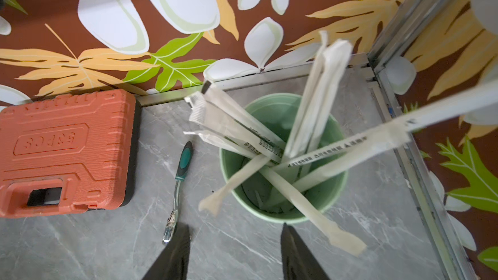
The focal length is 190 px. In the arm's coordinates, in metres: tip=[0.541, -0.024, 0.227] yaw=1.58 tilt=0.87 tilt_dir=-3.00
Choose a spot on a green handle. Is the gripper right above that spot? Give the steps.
Green handle: pixel (187, 153)
Going straight down, the gripper lands at: (252, 222)
Gap right in the image: about -0.104 m
Gap up in the image: about 0.098 m
Image right, in the arm's axes = (cos(yaw), sin(yaw)) = (cos(1.58), sin(1.58)) = (-0.009, 1.000)
Image up, in the arm's axes = (-sin(yaw), cos(yaw)) = (-1.000, -0.009)
Move = gap right * image right + gap up * image up = -0.104 * (-0.009, 1.000) + 0.098 * (-1.000, -0.009) = (-0.097, -0.105) m
Target = tip + move = (0.541, -0.024) + (-0.097, -0.105) = (0.444, -0.129) m
Length of the move = sqrt((-0.097)^2 + (-0.105)^2) = 0.143 m
Lined up (within 0.02 m)? 0.143 >= 0.02, so no
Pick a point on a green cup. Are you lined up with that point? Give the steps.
Green cup: pixel (274, 108)
Going straight down, the gripper lands at: (252, 222)
Gap right in the image: about 0.033 m
Gap up in the image: about 0.106 m
Image right, in the arm's axes = (cos(yaw), sin(yaw)) = (cos(1.58), sin(1.58)) = (-0.009, 1.000)
Image up, in the arm's axes = (-sin(yaw), cos(yaw)) = (-1.000, -0.009)
Move = gap right * image right + gap up * image up = 0.033 * (-0.009, 1.000) + 0.106 * (-1.000, -0.009) = (-0.106, 0.032) m
Target = tip + move = (0.541, -0.024) + (-0.106, 0.032) = (0.435, 0.008) m
Length of the move = sqrt((-0.106)^2 + 0.032^2) = 0.111 m
Lined up (within 0.02 m)? 0.111 >= 0.02, so no
